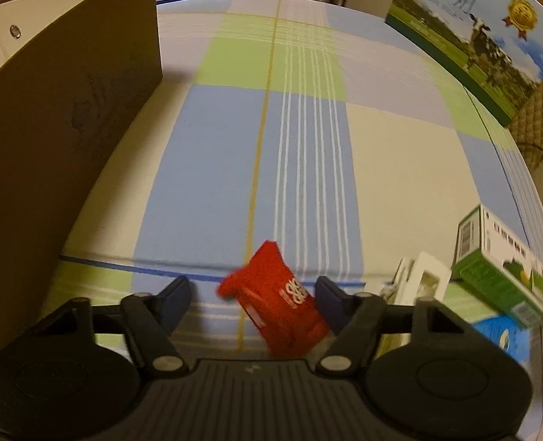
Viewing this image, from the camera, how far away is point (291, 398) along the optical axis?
5.1cm

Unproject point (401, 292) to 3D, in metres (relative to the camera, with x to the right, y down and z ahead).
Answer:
(0.075, 0.042, 0.150)

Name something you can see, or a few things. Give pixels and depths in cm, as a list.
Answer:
- tall brown cardboard box (47, 141): 11.1 cm
- red snack packet (275, 306): 14.3 cm

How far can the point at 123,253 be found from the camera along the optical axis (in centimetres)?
15.8

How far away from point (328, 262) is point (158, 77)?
0.21 metres

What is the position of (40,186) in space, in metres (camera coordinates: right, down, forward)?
(-0.122, -0.017, 0.116)

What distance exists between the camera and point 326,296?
129mm

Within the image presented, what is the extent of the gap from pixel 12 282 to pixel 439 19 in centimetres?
55.1

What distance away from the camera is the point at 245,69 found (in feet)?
0.82

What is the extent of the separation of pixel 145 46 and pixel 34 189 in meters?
0.14

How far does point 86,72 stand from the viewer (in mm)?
122

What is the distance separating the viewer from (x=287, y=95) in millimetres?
241

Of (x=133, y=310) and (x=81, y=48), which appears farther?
(x=81, y=48)

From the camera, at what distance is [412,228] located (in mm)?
199

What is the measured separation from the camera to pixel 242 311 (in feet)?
0.51

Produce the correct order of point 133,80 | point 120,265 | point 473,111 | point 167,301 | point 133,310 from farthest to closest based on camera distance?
point 473,111
point 133,80
point 120,265
point 167,301
point 133,310

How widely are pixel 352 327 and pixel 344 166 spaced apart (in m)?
0.16

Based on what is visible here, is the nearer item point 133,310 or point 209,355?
point 133,310
